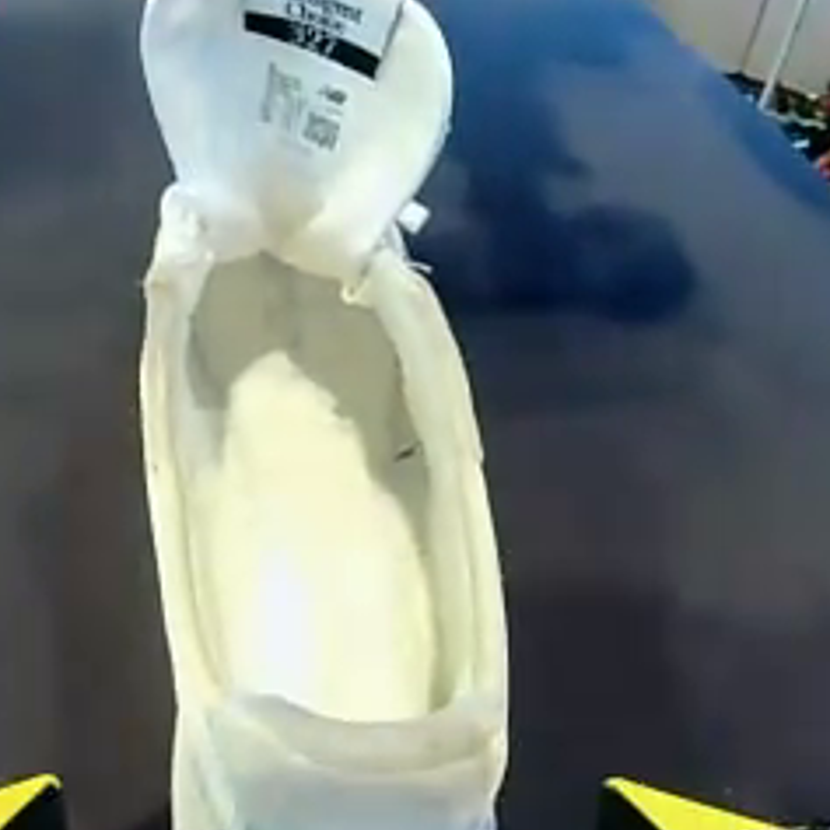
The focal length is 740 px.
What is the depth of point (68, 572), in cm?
24.3
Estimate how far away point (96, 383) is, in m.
0.286
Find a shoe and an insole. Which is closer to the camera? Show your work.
Shoe: at (309, 407), depth ≈ 26.0 cm
Insole: at (316, 597), depth ≈ 23.0 cm
Comparison: 23.0 < 26.0
Answer: insole
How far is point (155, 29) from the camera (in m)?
0.139
